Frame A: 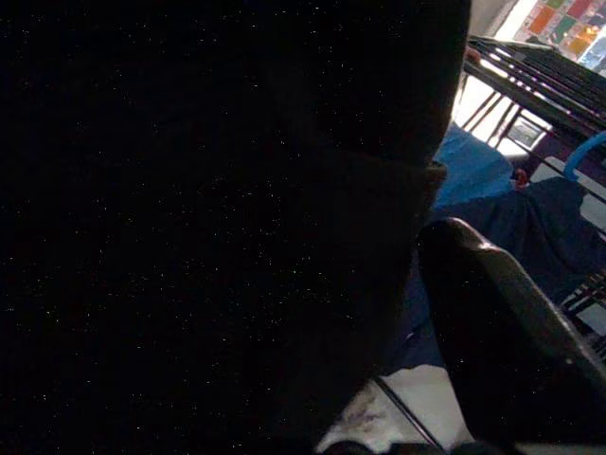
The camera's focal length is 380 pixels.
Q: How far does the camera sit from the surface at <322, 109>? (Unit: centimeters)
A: 7.9
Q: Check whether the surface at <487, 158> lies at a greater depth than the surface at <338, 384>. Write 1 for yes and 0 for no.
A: 1
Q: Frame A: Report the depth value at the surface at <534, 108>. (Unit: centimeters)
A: 47.1
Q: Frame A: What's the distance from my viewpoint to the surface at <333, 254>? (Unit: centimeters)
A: 8.0
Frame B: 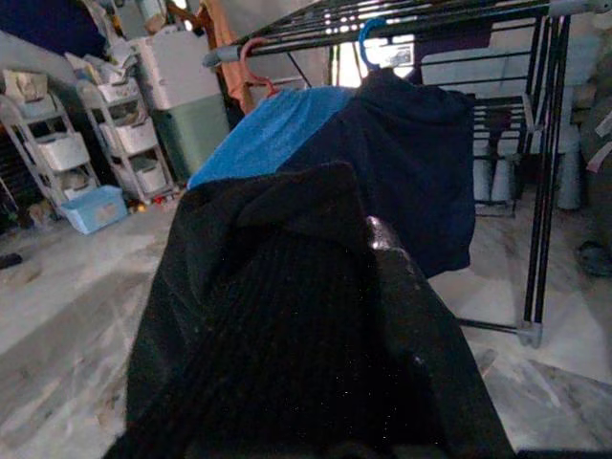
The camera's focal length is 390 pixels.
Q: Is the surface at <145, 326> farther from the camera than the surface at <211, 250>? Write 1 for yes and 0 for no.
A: 1
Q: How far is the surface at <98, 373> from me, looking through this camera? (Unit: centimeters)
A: 115.2
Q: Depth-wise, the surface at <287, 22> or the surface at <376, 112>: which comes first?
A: surface at <376, 112>
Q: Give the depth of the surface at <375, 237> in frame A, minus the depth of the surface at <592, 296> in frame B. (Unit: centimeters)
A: -106.6
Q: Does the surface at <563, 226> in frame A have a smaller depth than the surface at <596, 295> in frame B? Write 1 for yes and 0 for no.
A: 1
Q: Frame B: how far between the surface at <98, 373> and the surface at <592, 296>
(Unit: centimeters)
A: 147.8
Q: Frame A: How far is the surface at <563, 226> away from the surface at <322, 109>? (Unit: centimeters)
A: 50.3
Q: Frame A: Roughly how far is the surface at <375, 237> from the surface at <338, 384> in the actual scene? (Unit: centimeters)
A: 3.9
